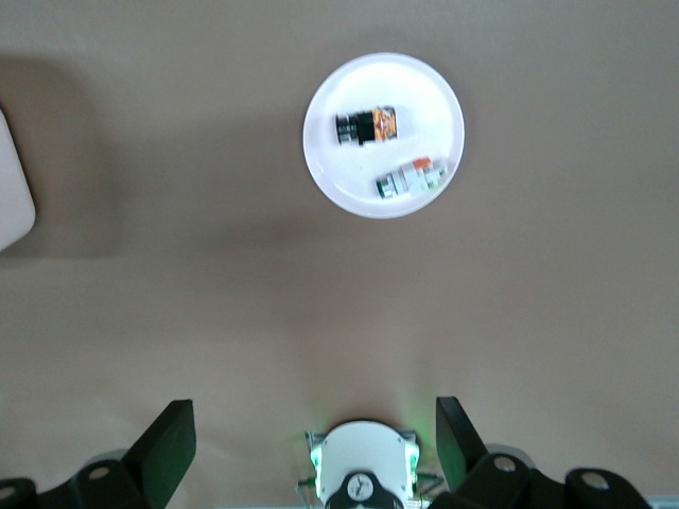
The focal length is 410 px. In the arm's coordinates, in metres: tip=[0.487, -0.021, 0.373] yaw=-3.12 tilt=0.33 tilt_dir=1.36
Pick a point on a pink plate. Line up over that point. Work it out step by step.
Pink plate: pixel (329, 175)
Going straight down, the gripper lands at: (352, 174)
Offset right in the image: about -0.028 m
Offset up in the image: about 0.000 m
Image right, in the arm's axes = (cos(yaw), sin(yaw)) = (cos(-3.12), sin(-3.12)) = (-1.000, -0.022)
Image up, in the arm's axes = (-sin(yaw), cos(yaw)) = (0.022, -1.000)
Move = offset right * image right + offset up * image up = -0.028 * (-1.000, -0.022) + 0.000 * (0.022, -1.000) = (0.028, 0.001) m
Goal = tip + move = (0.487, -0.021) + (0.028, 0.001) = (0.515, -0.020) m
Length of the move = sqrt(0.028^2 + 0.001^2) = 0.028 m
Lined up before the move (within 0.02 m)? 0.028 >= 0.02, so no
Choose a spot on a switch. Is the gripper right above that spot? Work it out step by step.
Switch: pixel (367, 125)
Going straight down, the gripper lands at: (352, 174)
Offset right in the image: about 0.018 m
Offset up in the image: about 0.061 m
Image right, in the arm's axes = (cos(yaw), sin(yaw)) = (cos(-3.12), sin(-3.12)) = (-1.000, -0.022)
Image up, in the arm's axes = (-sin(yaw), cos(yaw)) = (0.022, -1.000)
Move = offset right * image right + offset up * image up = 0.018 * (-1.000, -0.022) + 0.061 * (0.022, -1.000) = (-0.017, -0.061) m
Goal = tip + move = (0.487, -0.021) + (-0.017, -0.061) = (0.470, -0.082) m
Length of the move = sqrt((-0.017)^2 + (-0.061)^2) = 0.063 m
Lined up (within 0.02 m)? 0.063 >= 0.02, so no
